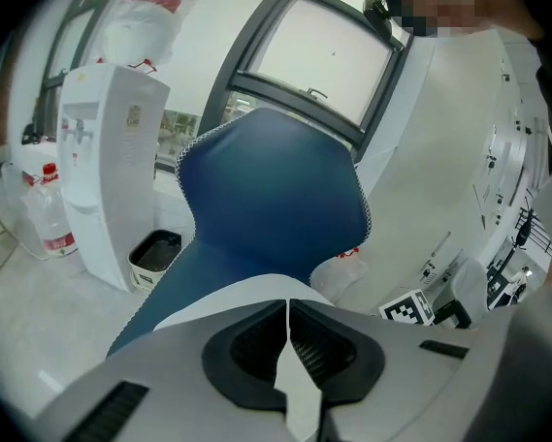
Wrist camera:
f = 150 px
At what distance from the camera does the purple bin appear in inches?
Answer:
No purple bin in view, so I can't say.
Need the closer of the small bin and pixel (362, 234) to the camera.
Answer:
pixel (362, 234)
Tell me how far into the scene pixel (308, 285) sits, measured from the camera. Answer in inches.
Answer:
17.0 inches
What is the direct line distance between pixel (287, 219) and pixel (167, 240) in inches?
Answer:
28.2 inches
